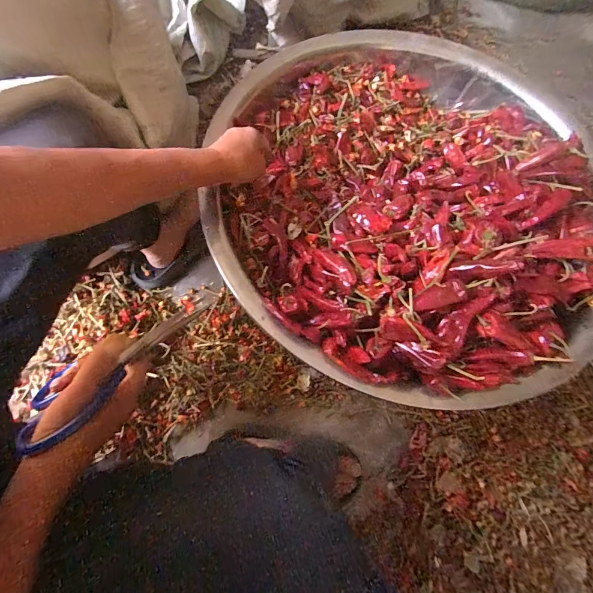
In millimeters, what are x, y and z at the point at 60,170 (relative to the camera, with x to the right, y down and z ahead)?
(-212, -113, 281)

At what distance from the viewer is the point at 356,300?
477 mm

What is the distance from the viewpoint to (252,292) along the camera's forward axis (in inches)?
18.47

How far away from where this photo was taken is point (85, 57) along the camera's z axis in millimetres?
403

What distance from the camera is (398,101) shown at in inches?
26.69

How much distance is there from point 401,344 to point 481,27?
1.27 m

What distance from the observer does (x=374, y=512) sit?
73.7 cm

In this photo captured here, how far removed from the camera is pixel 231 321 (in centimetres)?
76.5

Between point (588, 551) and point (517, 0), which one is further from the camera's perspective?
point (517, 0)

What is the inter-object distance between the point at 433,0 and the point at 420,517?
1.47m

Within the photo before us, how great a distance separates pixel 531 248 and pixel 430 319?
0.18m

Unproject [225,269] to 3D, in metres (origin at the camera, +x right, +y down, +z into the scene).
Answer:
(-0.101, -0.040, 0.477)

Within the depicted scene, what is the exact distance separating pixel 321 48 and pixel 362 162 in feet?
0.78

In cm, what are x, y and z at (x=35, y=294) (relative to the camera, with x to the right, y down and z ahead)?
(-29.1, -0.3, 36.3)

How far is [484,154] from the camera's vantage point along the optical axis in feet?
2.03

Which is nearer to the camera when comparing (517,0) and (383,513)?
(383,513)

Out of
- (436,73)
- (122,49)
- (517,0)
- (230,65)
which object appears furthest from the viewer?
(517,0)

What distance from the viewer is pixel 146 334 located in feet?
2.40

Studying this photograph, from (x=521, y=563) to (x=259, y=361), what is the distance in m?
0.56

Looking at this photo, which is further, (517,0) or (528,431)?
(517,0)

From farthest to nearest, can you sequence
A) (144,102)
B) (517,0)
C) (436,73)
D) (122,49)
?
(517,0), (436,73), (144,102), (122,49)

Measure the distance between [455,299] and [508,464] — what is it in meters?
0.44

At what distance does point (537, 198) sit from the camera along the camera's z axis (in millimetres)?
534
